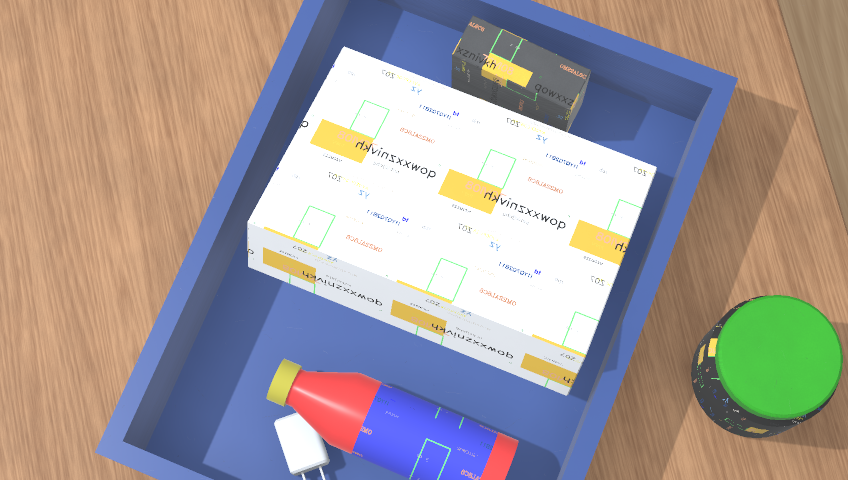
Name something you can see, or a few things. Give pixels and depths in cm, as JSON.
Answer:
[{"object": "bottle", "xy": [392, 426], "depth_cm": 98.1}]

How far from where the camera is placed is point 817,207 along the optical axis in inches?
42.33

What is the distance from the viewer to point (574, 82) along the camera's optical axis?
3.350 feet

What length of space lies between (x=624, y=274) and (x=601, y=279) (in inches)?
3.70

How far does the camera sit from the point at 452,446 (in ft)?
3.214

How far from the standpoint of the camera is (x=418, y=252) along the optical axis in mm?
968

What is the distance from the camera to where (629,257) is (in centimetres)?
106.5

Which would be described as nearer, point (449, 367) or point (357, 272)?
point (357, 272)

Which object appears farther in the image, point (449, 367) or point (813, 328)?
point (449, 367)

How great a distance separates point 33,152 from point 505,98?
13.75 inches

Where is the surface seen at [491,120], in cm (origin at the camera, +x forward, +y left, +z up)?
(102.6, -4.7, 8.3)

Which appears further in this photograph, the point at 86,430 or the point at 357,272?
the point at 86,430

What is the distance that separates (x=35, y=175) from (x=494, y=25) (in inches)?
13.92

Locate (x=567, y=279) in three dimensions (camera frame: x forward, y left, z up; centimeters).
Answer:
(97.0, -9.4, -2.6)

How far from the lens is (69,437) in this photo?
1.043 meters

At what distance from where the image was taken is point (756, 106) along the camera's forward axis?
1094mm

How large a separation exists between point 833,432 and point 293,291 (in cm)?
39.2

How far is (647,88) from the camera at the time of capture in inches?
41.96
